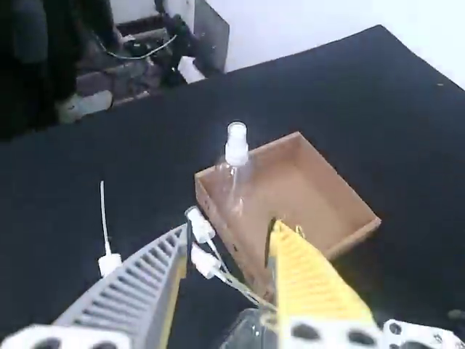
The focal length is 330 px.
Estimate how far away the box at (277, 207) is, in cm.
41.8
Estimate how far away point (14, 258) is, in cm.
36.8
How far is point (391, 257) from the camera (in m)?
0.402
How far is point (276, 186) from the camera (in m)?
0.453
